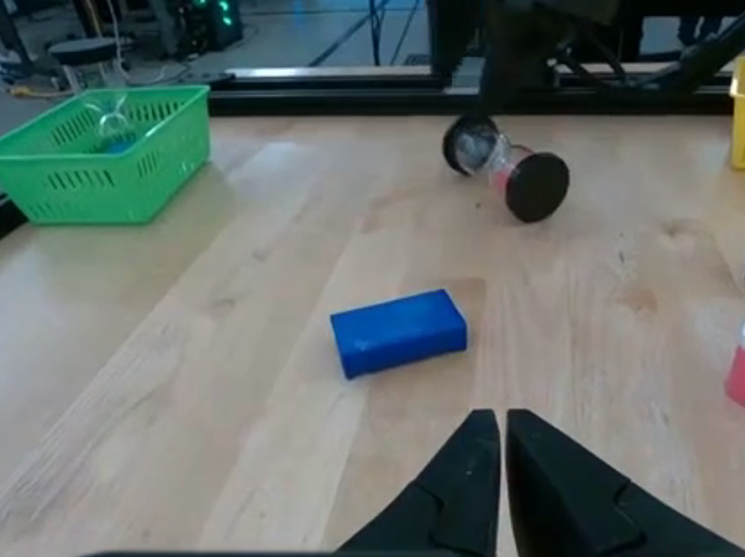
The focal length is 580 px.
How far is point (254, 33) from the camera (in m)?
4.235
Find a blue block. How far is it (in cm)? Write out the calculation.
Position in the image: (399, 334)
Edges: (336, 348), (461, 315)
Apparent span = √((461 − 336)² + (348 − 315)²) = 129 px
Real span ≈ 6.2 cm
Depth = focal length × real span ÷ apparent span = 580 × 6.2 ÷ 129 = 27.9 cm
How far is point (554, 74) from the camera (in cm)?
56.1
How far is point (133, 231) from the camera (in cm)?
40.7
